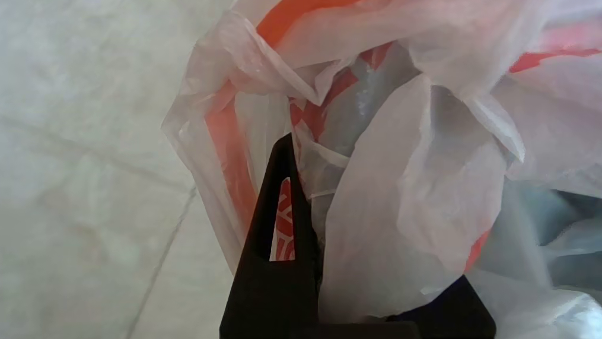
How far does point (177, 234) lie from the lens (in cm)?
40.2

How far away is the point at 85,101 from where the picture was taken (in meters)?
0.35

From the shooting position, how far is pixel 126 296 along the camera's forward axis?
1.377ft

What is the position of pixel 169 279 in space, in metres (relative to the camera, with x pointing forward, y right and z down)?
(0.419, -0.145, 0.121)

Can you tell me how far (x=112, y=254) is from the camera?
1.317 feet

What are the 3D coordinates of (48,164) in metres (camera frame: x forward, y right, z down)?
(0.362, -0.244, -0.004)

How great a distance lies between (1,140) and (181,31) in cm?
20.0

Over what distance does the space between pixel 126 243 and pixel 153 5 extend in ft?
0.78

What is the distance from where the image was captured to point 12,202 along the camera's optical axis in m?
0.37

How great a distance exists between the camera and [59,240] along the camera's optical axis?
389 millimetres

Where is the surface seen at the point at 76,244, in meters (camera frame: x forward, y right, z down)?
(0.393, -0.234, 0.078)

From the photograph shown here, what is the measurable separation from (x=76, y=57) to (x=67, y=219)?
16.2cm

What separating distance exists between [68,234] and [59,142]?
0.10 m

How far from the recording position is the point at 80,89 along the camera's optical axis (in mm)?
343

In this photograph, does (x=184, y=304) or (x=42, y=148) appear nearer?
(x=42, y=148)

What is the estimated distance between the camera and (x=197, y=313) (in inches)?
17.27

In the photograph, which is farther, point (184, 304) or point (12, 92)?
point (184, 304)

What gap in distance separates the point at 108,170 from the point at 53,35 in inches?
5.09

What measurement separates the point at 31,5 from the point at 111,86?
0.09m

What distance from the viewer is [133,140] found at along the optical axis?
1.195 ft

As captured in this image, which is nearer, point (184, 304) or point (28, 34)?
point (28, 34)
